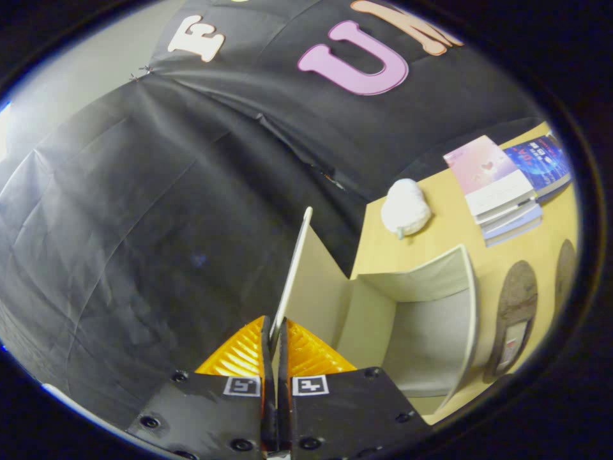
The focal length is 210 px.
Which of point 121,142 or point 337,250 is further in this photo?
point 337,250

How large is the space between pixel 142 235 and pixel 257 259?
0.344m

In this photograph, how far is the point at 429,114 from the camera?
50.1 cm

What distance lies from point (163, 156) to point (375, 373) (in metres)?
0.741

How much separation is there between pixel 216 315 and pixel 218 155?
57.4 centimetres

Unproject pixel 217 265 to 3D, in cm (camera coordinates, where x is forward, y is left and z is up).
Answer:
(52.9, 24.2, -11.1)

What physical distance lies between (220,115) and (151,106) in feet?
1.018

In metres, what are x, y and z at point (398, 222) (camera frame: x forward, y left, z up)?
(0.494, -0.234, 0.023)

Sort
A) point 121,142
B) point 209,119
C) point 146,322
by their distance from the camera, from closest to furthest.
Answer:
point 146,322, point 121,142, point 209,119

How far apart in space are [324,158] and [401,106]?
1.339 feet

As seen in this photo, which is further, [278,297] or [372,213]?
[372,213]

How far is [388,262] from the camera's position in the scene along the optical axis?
1.775 feet

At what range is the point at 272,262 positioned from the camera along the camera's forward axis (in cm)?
61.4

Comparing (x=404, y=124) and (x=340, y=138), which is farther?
(x=340, y=138)

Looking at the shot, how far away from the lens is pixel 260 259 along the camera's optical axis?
0.597 metres

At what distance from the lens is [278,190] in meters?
0.726

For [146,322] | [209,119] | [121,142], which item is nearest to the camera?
[146,322]

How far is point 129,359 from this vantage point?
302mm

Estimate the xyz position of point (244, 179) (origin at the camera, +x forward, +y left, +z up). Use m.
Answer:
(0.644, 0.196, 0.190)

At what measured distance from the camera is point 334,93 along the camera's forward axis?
1.874 ft

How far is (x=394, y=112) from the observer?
55.5 cm

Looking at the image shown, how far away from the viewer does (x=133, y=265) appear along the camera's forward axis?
39.6 centimetres
